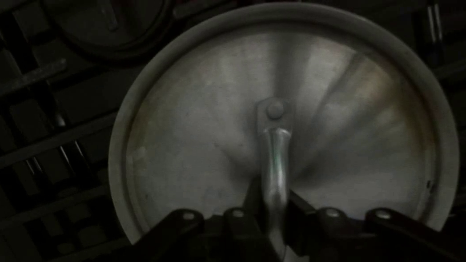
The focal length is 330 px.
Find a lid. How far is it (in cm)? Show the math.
Location: (300, 52)
Endpoints: (114, 125), (450, 112)
Size in pixels = √((450 - 114)² + (125 - 112)²) = 336 px
Real size ≈ 17.7 cm
Distance = focal length · real size / size in pixels = 330 · 17.7 / 336 = 17.4 cm
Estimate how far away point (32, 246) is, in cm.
30.1
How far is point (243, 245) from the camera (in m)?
0.10
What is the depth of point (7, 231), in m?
0.30
